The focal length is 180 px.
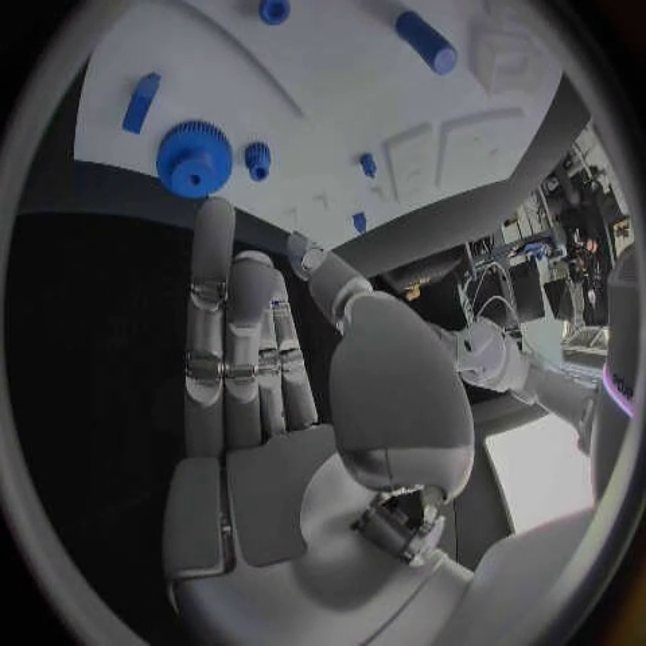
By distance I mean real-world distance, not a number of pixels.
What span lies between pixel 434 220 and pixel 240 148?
39.3 cm

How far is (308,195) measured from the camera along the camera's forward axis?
199 millimetres

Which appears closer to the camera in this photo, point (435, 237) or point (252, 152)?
point (252, 152)

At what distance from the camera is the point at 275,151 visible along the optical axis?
0.131 meters

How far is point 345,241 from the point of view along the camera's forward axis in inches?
13.82

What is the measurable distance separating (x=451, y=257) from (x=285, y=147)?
1401 mm

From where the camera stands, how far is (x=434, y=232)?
1.307 ft

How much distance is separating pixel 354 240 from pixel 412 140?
0.782ft

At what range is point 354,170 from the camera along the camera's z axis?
17.3cm

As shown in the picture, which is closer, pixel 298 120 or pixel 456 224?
pixel 298 120

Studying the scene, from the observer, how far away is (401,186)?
7.92 inches

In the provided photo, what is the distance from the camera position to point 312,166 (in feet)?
0.518

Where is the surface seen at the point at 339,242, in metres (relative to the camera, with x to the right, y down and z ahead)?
(0.045, -0.129, 0.348)

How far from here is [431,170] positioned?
17.3 cm

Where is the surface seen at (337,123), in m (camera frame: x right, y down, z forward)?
(0.016, -0.134, 0.116)

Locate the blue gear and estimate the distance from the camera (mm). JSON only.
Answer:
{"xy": [193, 158], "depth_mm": 89}

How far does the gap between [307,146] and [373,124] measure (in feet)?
0.203

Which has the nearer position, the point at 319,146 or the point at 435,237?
the point at 319,146

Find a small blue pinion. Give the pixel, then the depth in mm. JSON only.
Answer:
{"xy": [257, 160], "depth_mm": 116}
